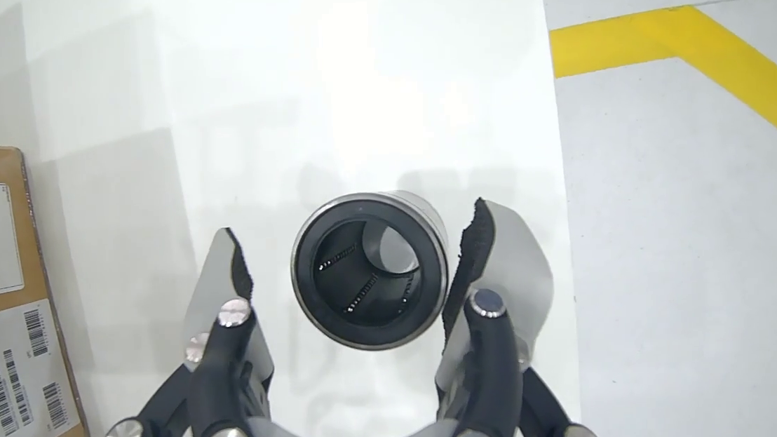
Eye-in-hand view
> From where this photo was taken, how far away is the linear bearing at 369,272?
About 15.4 cm
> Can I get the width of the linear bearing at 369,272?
About 4.9 cm
